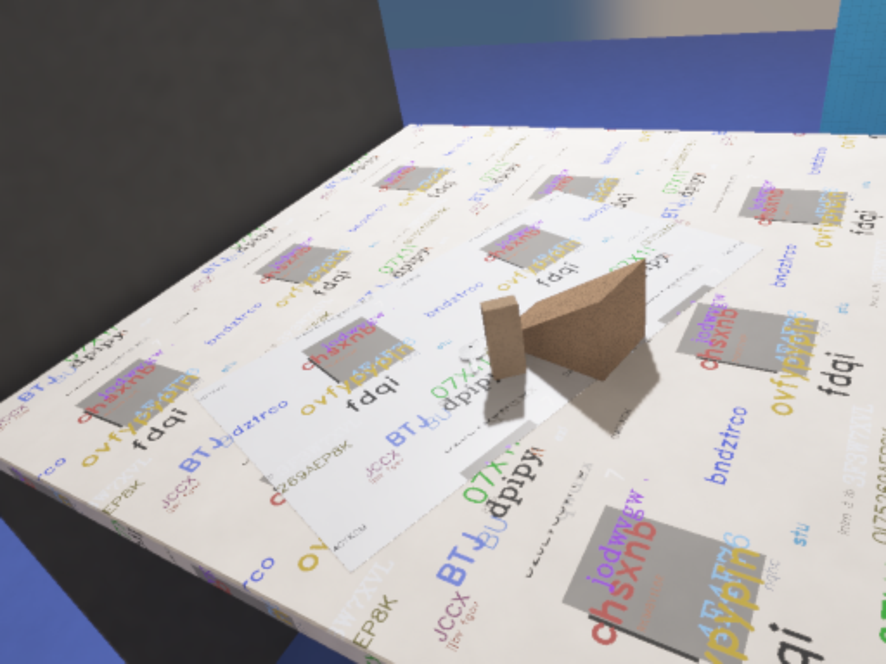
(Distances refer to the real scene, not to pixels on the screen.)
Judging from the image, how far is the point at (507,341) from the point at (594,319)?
about 8.4cm
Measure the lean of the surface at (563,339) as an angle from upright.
about 0°
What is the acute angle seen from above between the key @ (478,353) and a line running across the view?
about 86°
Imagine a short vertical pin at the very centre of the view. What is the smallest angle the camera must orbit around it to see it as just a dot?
about 55°
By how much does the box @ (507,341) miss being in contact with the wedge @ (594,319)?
about 1.4cm
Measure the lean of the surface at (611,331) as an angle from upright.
about 0°
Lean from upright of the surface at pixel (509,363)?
about 0°
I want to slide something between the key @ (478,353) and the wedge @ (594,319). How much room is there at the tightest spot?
about 1.4cm
